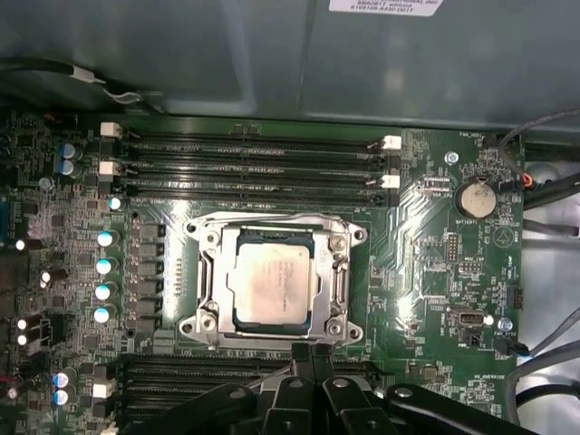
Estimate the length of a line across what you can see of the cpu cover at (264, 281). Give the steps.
Real size ≈ 8.3 cm
Edges: (198, 280), (349, 283)
Apparent size = sqrt((349 - 198)^2 + (283 - 280)^2) = 151 px
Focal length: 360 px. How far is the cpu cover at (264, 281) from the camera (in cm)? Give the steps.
Distance from the camera = focal length * real size / apparent size = 360 * 8.3 / 151 = 19.8 cm
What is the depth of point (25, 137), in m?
0.198
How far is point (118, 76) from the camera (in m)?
0.163
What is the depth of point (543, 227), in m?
0.217
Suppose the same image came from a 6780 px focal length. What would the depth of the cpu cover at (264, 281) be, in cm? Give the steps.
Distance from the camera = focal length * real size / apparent size = 6780 * 8.3 / 151 = 372.7 cm
